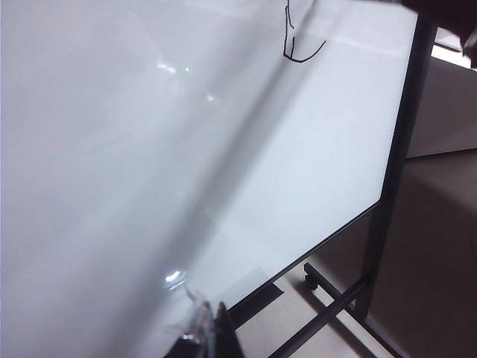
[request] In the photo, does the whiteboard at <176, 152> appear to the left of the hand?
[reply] yes
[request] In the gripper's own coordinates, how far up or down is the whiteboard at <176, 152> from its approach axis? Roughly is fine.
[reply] 7 centimeters down
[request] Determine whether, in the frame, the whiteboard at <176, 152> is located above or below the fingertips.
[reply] above
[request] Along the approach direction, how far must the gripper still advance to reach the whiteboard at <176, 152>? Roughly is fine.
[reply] about 27 centimeters
